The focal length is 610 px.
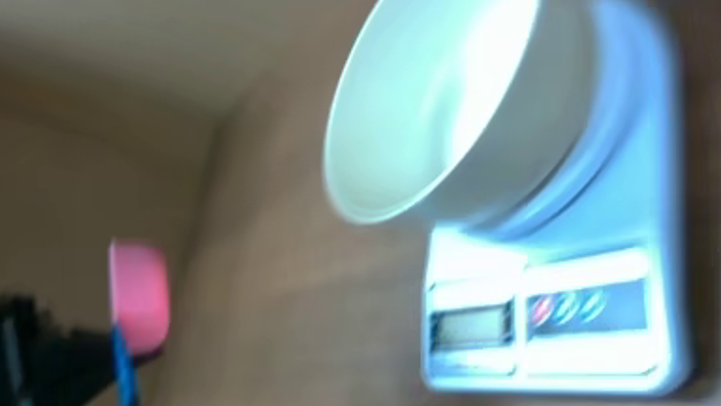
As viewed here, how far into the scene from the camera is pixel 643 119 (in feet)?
0.959

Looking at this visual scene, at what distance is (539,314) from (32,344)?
10.85 inches

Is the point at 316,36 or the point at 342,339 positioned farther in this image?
the point at 316,36

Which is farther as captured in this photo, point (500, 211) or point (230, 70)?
point (230, 70)

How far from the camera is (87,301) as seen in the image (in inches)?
35.59

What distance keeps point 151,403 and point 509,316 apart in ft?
2.504

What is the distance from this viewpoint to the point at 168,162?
1.025 m

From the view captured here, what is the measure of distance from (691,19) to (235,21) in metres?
0.628

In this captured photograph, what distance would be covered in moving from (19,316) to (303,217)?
33.3cm

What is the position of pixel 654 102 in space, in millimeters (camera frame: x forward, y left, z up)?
(293, -130, 45)

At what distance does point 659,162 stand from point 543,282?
75 mm

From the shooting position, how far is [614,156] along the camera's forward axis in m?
0.296

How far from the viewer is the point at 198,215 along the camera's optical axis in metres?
1.007

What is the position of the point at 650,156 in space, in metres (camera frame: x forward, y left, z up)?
(0.284, -0.125, 0.020)

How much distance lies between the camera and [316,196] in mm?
621

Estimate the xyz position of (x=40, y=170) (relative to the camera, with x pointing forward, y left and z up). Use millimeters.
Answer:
(914, 509, 53)

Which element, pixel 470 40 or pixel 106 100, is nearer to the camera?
pixel 470 40

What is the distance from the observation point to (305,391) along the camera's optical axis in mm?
518

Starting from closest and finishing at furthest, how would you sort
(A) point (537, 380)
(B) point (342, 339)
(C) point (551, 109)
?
(C) point (551, 109), (A) point (537, 380), (B) point (342, 339)

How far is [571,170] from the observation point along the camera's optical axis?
0.975 feet

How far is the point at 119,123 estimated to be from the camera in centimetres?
99.5

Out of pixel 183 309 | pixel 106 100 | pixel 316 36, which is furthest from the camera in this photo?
pixel 106 100

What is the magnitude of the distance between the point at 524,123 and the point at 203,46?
71.6cm
